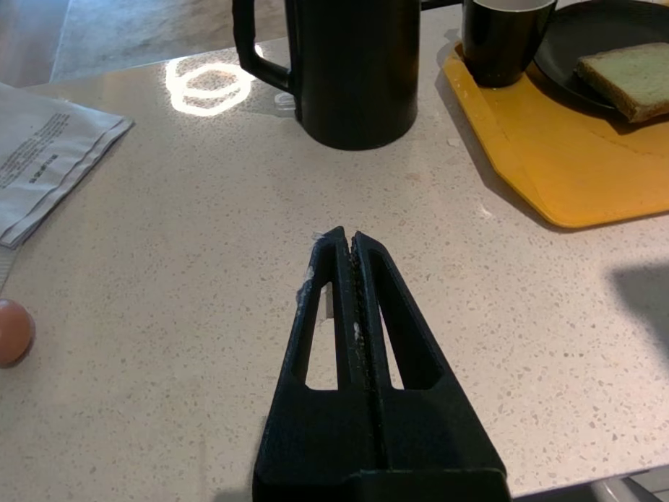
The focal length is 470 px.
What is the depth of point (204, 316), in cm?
42.9
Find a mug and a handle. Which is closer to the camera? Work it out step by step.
Mug: at (348, 78), depth ≈ 45.4 cm
Handle: at (264, 69), depth ≈ 51.0 cm
Compare the depths: 45.4 < 51.0
Closer to the camera: mug
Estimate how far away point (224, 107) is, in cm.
59.6
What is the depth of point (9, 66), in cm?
228.4
